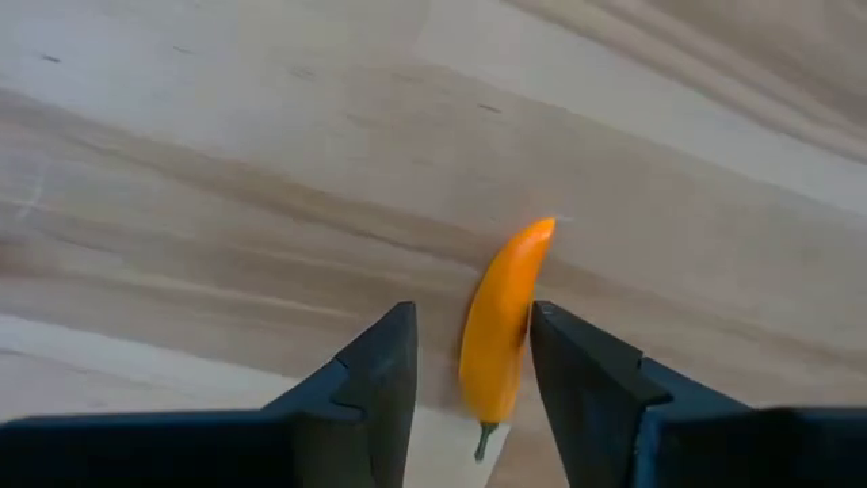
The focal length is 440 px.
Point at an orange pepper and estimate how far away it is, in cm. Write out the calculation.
Position in the image: (495, 331)
Edges: (465, 328), (523, 341)
Size in pixels = sqrt((523 - 465)^2 + (341 - 328)^2) = 59 px
Physical size: about 1.5 cm
Distance from the camera = focal length * physical size / size in pixels = 440 * 1.5 / 59 = 11.2 cm
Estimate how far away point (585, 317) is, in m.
0.119
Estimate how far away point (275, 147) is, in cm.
10.2
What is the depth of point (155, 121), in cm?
9.9
